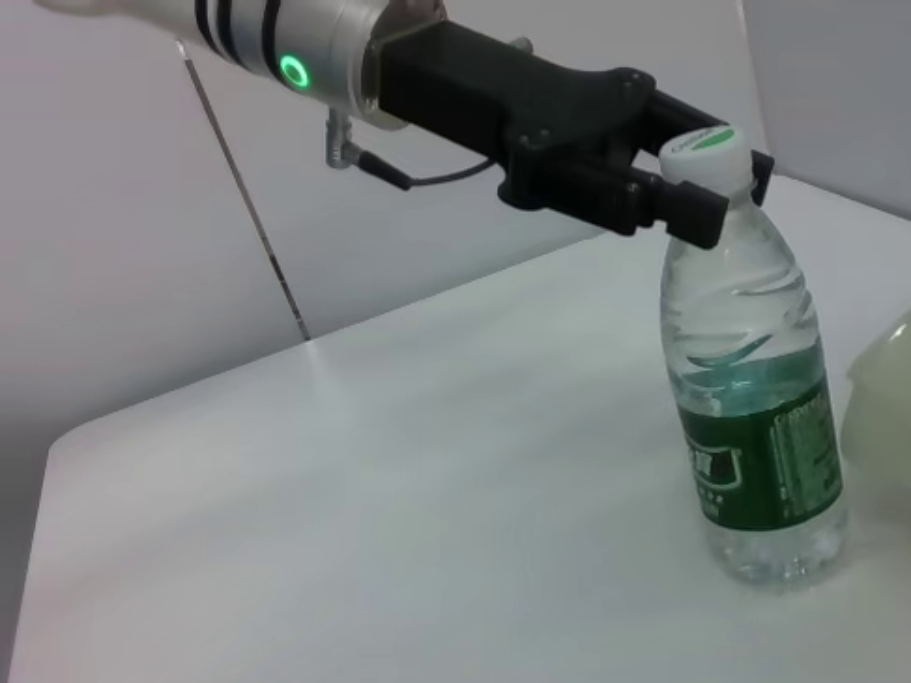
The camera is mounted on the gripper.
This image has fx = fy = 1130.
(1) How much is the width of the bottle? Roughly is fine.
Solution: Approximately 6 cm.
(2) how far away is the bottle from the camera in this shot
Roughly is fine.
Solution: Approximately 42 cm.
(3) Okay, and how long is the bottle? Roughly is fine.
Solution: Approximately 18 cm.
